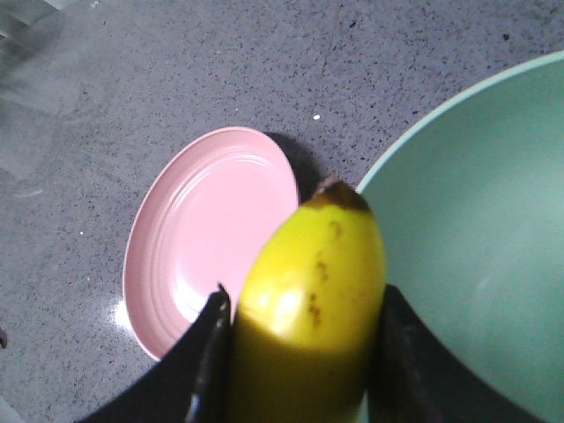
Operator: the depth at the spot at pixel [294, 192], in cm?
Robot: Somewhere near 30.9cm.
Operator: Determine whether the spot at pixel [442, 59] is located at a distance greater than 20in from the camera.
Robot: No
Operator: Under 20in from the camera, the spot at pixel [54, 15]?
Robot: No
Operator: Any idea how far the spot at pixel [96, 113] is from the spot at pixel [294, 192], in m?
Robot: About 0.437m, straight-line.
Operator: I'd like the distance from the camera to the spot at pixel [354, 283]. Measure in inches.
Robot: About 3.7in from the camera.
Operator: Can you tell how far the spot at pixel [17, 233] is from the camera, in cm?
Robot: 64.0cm, roughly.
